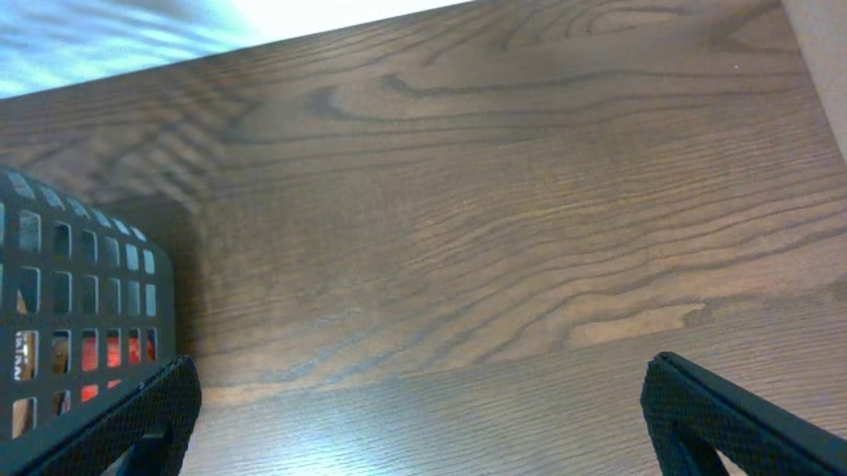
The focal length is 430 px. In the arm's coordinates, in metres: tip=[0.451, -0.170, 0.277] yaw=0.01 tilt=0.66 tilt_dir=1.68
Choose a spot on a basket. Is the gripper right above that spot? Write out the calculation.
Basket: pixel (86, 273)
Where the gripper would land: (444, 350)
Error right in the picture ≈ -0.236 m
Error up in the picture ≈ 0.049 m
Picture right, in the arm's axes = (cos(yaw), sin(yaw)) = (cos(0.01), sin(0.01)) = (1.000, 0.010)
Picture up, in the arm's axes = (-sin(yaw), cos(yaw)) = (-0.010, 1.000)
Move = error right · picture right + error up · picture up = -0.236 · (1.000, 0.010) + 0.049 · (-0.010, 1.000) = (-0.236, 0.047) m
New position = tip + move = (0.451, -0.170) + (-0.236, 0.047) = (0.215, -0.123) m
Length of the move = √((-0.236)² + 0.047²) = 0.241 m
Lined up (within 0.02 m)? 0.241 ≥ 0.02, so no
